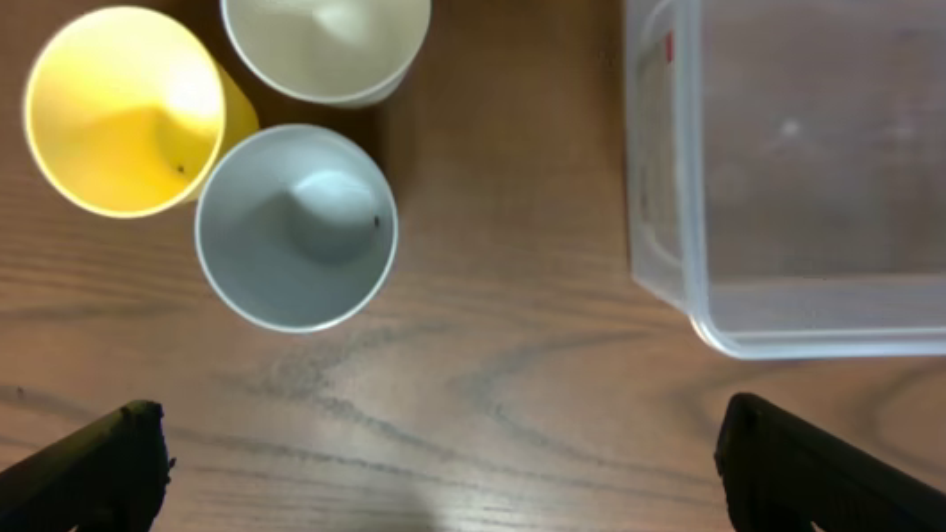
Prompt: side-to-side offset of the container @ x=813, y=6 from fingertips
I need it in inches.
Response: right: 7.9 inches

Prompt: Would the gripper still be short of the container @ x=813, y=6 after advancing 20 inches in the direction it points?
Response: no

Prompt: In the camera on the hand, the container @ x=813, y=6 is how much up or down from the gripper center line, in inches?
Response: up: 1.6 inches

